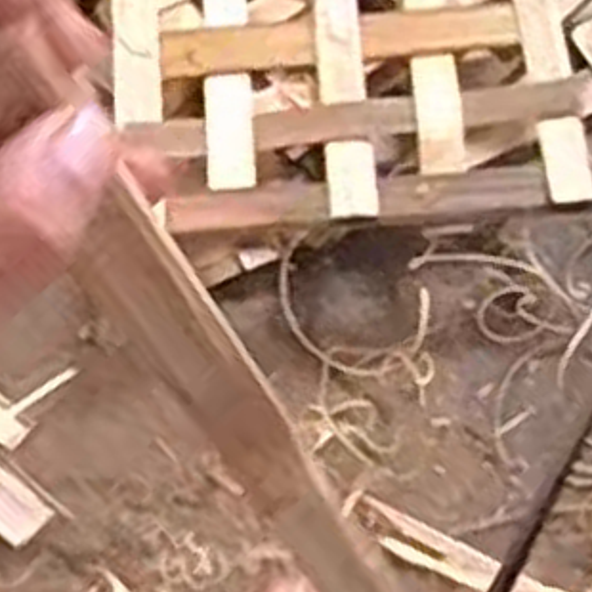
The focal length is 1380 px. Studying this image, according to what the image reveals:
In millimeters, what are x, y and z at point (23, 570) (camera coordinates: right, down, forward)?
(-122, 124, 647)

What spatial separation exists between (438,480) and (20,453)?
195 mm

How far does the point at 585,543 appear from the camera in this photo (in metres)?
0.632

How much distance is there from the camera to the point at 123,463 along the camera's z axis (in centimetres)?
66.3

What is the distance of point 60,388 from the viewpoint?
675mm

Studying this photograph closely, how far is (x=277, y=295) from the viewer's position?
2.248ft

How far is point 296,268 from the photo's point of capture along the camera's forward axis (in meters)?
0.688

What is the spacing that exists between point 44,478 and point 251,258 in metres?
0.144

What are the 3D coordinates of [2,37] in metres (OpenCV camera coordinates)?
(-0.052, -0.046, 0.249)

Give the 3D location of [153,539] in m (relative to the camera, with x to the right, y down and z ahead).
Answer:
(-0.064, 0.111, 0.646)

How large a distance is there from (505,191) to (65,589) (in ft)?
0.902

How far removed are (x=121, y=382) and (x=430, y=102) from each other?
205 millimetres

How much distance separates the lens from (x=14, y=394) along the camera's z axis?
0.665m

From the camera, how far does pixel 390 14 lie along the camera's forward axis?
2.357 ft

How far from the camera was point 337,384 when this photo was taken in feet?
2.198

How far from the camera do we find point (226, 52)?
709mm
